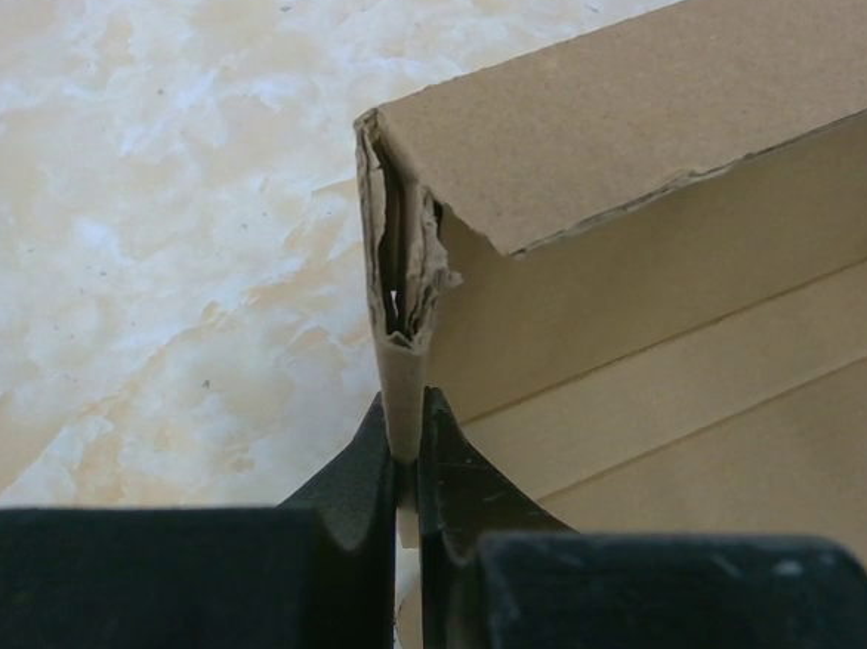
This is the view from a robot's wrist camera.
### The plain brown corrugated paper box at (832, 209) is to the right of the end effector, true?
Yes

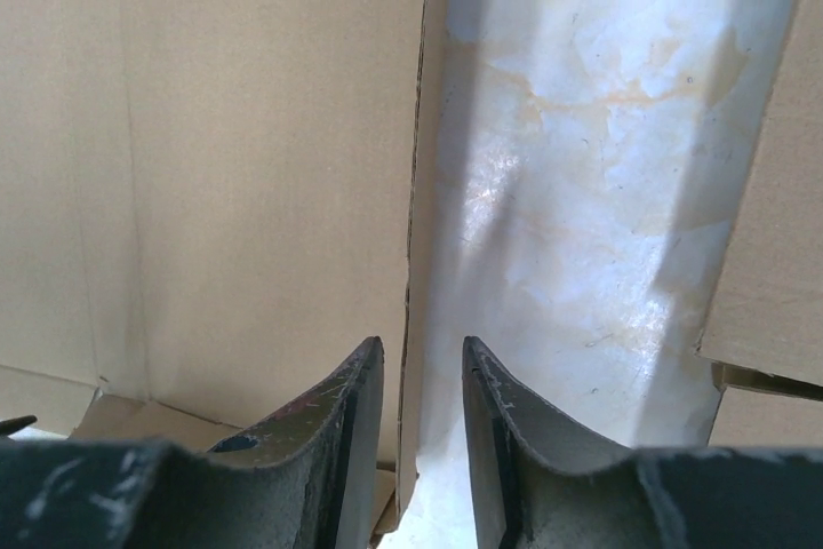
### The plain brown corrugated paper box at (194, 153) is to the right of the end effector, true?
No

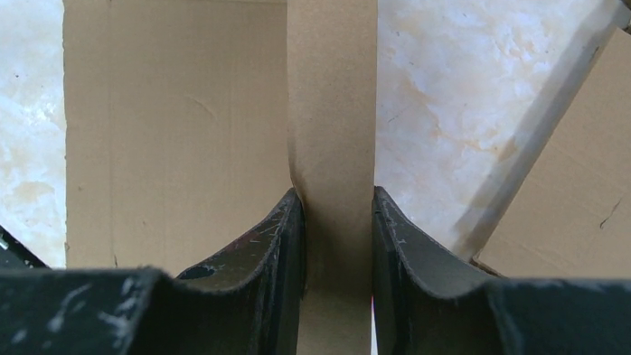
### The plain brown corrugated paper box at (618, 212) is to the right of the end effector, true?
Yes

